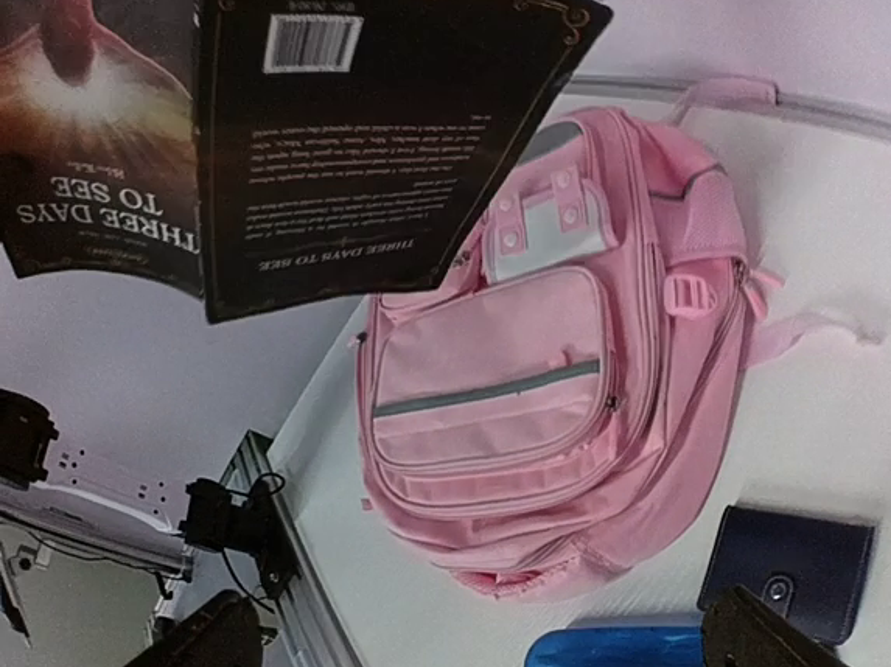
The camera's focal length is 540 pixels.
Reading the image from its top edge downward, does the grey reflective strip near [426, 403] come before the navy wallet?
Yes
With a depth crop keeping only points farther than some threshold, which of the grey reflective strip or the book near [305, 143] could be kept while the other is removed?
The grey reflective strip
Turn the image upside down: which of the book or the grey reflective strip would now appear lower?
The book
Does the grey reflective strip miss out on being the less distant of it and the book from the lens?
Yes
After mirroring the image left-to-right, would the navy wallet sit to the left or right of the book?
Left
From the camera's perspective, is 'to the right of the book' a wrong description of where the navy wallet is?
No
